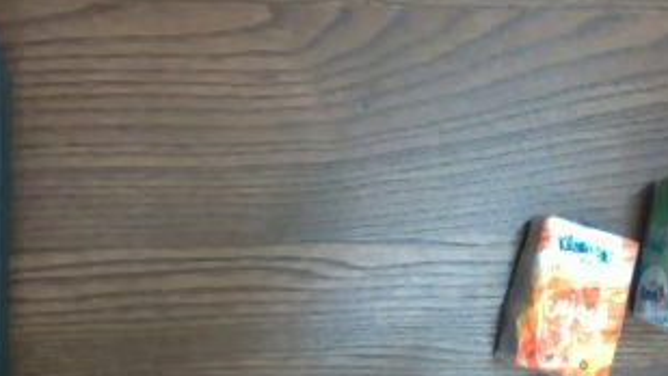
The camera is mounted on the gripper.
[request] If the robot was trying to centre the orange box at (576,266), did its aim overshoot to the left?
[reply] Yes
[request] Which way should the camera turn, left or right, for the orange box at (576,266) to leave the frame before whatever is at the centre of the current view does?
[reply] Left
